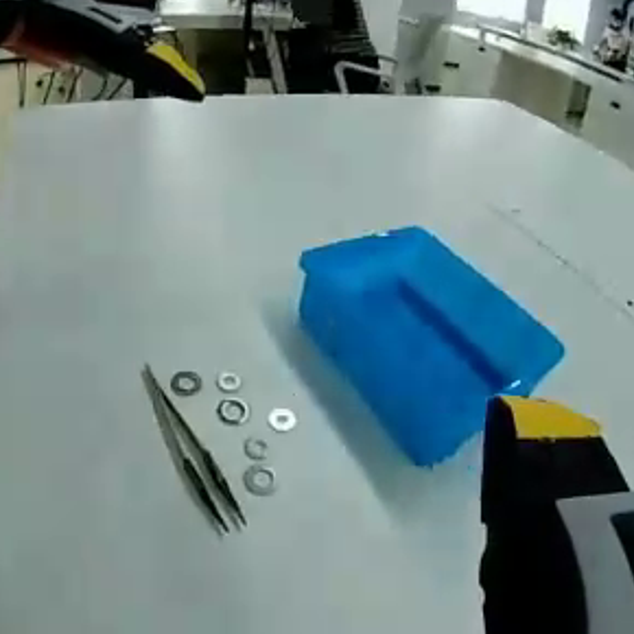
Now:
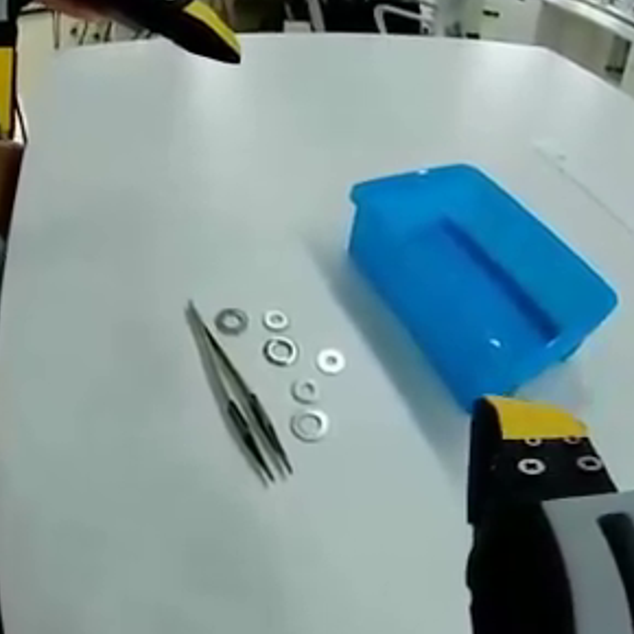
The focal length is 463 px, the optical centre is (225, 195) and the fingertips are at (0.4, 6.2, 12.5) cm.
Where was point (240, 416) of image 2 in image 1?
[195, 472]
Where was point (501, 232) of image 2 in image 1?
[450, 291]
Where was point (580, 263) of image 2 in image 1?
[527, 317]
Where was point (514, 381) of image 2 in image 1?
[464, 431]
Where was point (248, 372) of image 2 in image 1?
[202, 431]
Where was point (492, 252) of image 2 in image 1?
[442, 310]
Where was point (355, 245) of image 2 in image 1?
[305, 310]
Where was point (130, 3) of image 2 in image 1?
[95, 48]
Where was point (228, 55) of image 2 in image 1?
[191, 94]
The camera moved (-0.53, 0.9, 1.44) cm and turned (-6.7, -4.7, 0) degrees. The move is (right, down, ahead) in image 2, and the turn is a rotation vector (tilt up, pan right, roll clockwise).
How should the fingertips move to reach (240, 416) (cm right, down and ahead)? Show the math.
In image 1: (195, 472)
Lens distortion: too large to triangulate
Estimated depth ≈ 21.3 cm
Right of the camera ≈ 0.8 cm
Down from the camera ≈ 11.1 cm
From the fingertips = (right, down, depth) - fingertips = (0.8, 11.1, 21.3) - (0.4, 6.2, 12.5) = (0.4, 4.9, 8.8) cm
Between the fingers? no
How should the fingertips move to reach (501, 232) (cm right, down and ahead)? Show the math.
In image 1: (450, 291)
Lens distortion: too large to triangulate
Estimated depth ≈ 29.9 cm
Right of the camera ≈ 20.5 cm
Down from the camera ≈ 2.8 cm
From the fingertips = (right, down, depth) - fingertips = (20.5, 2.8, 29.9) - (0.4, 6.2, 12.5) = (20.1, -3.4, 17.4) cm
Between the fingers? no
